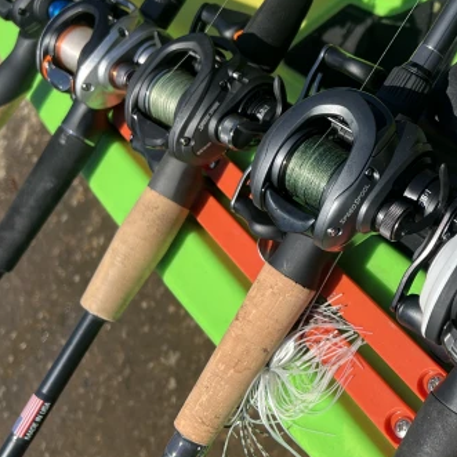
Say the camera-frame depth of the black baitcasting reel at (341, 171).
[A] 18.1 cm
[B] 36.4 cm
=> B
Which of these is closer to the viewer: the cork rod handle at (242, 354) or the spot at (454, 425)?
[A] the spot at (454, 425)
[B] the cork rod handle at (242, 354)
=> A
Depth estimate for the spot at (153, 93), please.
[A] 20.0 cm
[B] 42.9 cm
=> B
